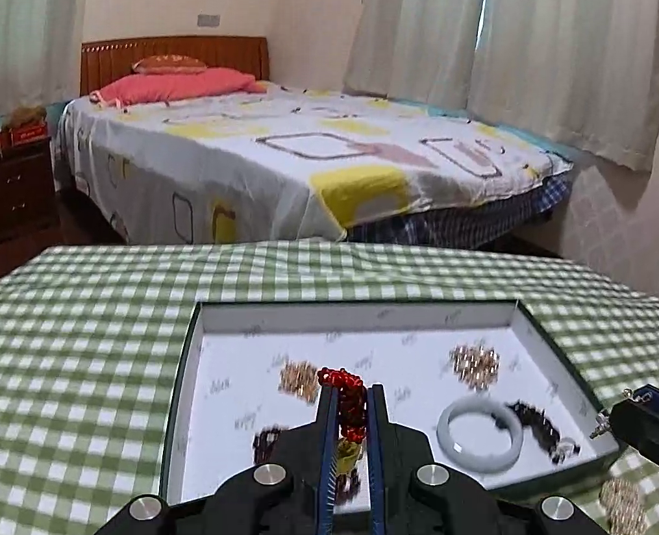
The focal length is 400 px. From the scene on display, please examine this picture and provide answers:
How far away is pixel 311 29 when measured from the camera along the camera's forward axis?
233.7 centimetres

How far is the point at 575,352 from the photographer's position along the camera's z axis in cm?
37.7

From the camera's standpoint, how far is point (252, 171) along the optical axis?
0.661 metres

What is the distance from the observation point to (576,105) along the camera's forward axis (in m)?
1.332

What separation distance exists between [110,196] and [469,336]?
52.87 inches

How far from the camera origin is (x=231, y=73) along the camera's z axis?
6.860 feet

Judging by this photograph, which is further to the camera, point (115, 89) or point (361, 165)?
point (115, 89)

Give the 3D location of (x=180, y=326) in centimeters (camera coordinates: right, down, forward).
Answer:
(-14.7, 5.6, 37.2)

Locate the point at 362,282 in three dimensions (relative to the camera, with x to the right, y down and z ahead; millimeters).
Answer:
(37, 16, 446)

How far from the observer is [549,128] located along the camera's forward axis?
1442 millimetres

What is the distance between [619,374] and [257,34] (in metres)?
3.034

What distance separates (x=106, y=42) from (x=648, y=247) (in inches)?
118.08

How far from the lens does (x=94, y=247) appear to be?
55.0cm

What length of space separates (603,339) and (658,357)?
0.302ft

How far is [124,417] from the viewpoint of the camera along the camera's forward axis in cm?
26.5

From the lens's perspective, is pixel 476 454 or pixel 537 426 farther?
pixel 537 426
